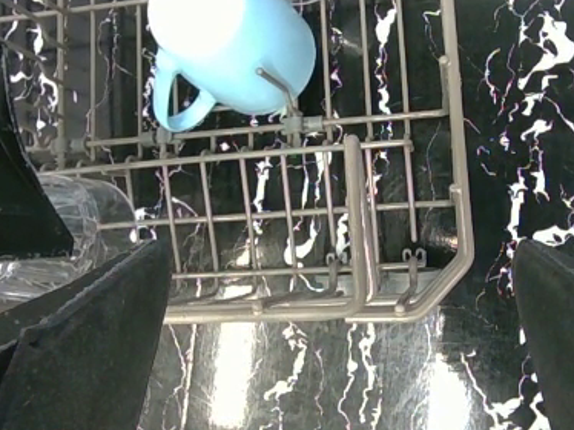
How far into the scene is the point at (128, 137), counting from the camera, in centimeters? 50.3 centimeters
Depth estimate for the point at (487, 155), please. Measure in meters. 0.421 meters
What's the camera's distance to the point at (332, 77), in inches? 17.9 inches
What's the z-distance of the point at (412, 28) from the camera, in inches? 17.3 inches
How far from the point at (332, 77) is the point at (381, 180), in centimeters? 8.8 centimeters
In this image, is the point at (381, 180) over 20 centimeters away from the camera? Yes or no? Yes
